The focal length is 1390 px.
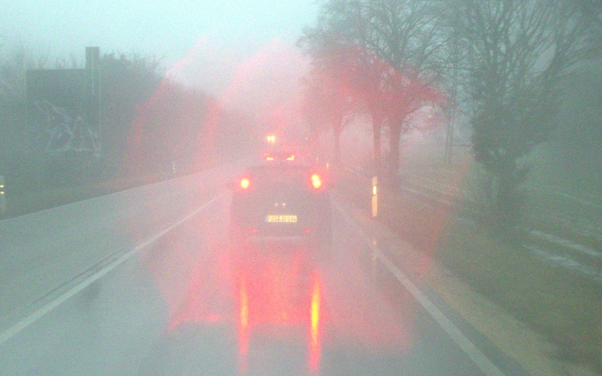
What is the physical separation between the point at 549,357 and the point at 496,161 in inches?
989

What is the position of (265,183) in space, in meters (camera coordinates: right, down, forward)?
(-0.55, -0.07, 21.35)

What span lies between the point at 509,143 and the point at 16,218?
40.8 ft

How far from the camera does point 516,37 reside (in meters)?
34.7

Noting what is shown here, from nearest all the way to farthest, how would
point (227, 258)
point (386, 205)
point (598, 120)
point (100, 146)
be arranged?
point (227, 258) → point (598, 120) → point (386, 205) → point (100, 146)

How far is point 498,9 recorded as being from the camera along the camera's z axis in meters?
33.2

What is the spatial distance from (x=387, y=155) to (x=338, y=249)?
41.8 feet

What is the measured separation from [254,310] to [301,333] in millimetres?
812

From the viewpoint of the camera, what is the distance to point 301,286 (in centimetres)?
2141

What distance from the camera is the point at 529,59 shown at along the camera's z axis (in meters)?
33.6

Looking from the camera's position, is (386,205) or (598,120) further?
(386,205)

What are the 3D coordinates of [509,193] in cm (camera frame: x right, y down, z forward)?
(532, 14, 3564)

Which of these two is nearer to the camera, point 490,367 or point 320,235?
point 490,367

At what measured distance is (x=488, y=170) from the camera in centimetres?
3574

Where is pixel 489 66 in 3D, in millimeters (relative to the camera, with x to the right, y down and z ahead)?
(4894, -3145, 36156)

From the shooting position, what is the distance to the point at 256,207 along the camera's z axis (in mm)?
21412

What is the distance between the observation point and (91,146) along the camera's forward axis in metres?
59.4

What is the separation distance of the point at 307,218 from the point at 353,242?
0.79m

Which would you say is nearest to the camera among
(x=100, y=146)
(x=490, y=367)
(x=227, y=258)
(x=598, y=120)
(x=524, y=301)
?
(x=490, y=367)

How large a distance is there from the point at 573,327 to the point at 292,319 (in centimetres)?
946

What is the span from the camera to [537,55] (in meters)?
34.9

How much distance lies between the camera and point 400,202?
3394 cm

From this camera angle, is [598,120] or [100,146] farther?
[100,146]
